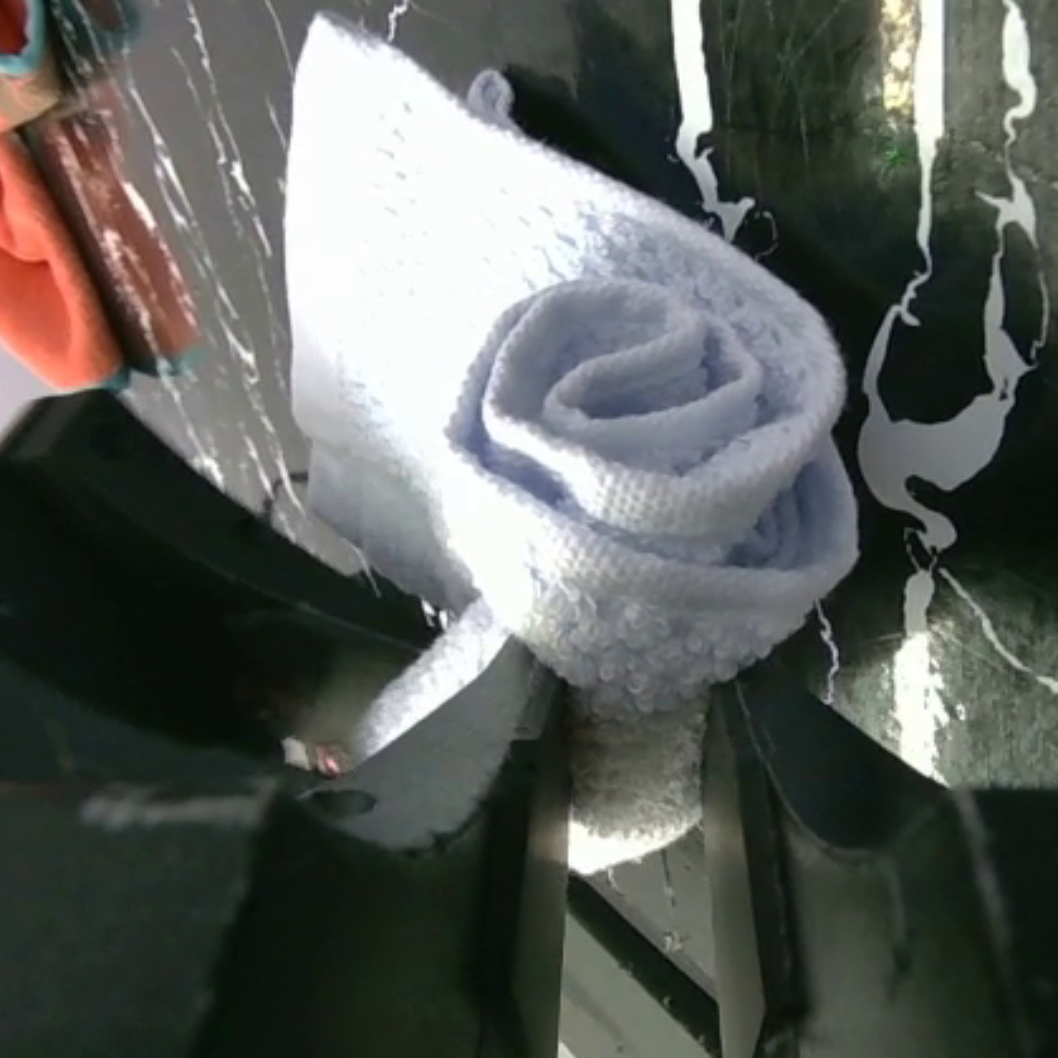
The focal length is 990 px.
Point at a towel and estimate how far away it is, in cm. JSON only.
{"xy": [564, 402], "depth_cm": 10.9}
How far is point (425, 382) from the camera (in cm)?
15.3
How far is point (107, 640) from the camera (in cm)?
18.0
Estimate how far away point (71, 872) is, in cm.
3.2
